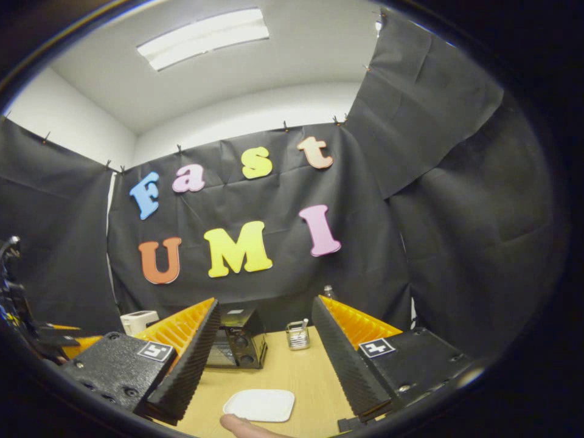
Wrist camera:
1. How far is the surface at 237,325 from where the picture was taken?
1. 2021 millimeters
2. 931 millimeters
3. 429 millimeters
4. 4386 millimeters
3
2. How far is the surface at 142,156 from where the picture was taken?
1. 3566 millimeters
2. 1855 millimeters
2
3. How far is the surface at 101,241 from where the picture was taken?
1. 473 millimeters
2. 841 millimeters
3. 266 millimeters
2
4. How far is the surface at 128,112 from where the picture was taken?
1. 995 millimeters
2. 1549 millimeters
2
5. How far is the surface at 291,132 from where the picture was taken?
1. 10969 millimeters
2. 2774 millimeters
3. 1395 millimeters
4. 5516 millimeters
3
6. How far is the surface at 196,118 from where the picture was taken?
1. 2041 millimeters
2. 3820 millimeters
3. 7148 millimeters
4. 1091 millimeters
1
